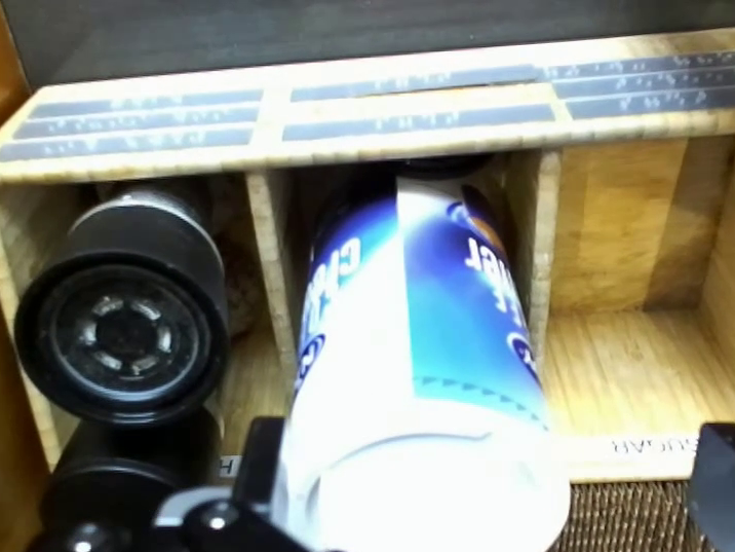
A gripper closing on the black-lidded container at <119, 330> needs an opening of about 5.7 cm.
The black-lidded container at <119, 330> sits 22.0 cm from the camera.
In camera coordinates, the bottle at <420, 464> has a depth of 18.9 cm.
